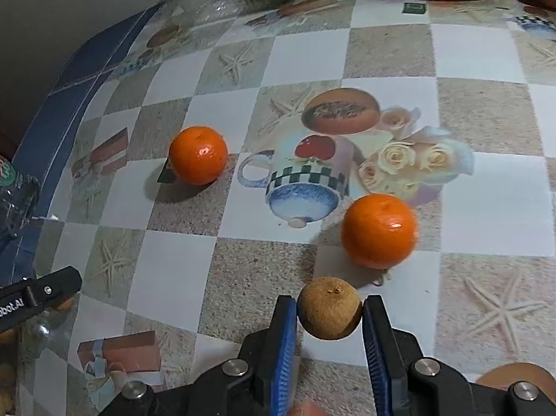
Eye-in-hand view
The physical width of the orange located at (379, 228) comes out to 3 centimeters.
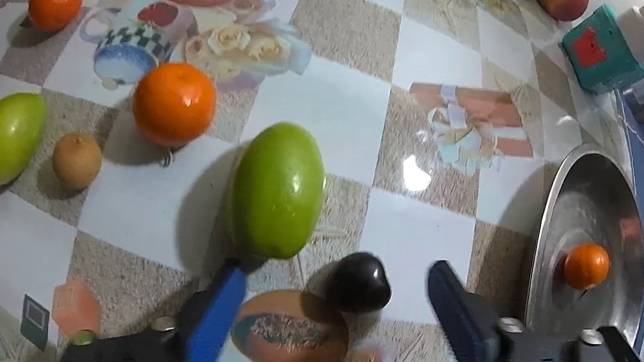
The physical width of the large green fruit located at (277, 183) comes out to 3 centimeters.
